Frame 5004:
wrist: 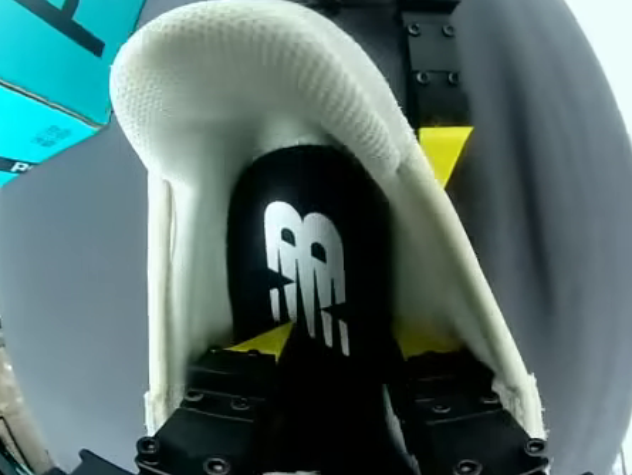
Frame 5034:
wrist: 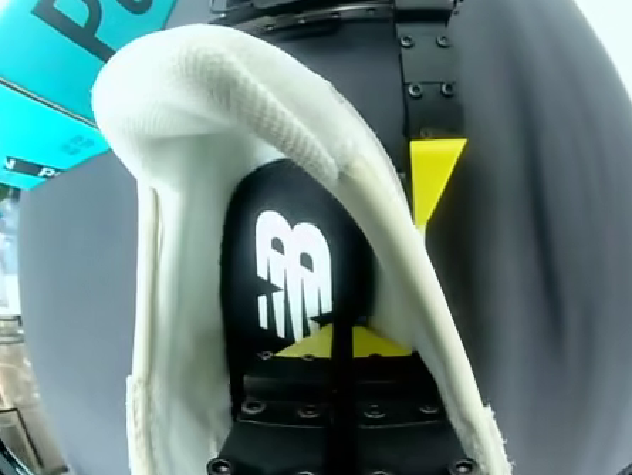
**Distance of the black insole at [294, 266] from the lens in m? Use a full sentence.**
The distance between the lens and the black insole at [294, 266] is 0.116 m.

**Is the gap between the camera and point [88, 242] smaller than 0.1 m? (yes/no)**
No

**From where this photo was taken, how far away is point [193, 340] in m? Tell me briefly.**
The camera is separated from point [193, 340] by 0.095 m.

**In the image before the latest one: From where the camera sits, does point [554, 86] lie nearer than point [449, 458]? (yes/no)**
No

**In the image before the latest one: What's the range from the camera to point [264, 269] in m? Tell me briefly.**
The image puts point [264, 269] at a depth of 0.113 m.

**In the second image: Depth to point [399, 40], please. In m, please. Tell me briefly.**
Point [399, 40] lies at roughly 0.089 m from the camera.

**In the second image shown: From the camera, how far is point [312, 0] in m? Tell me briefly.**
The z-distance from the camera to point [312, 0] is 0.087 m.

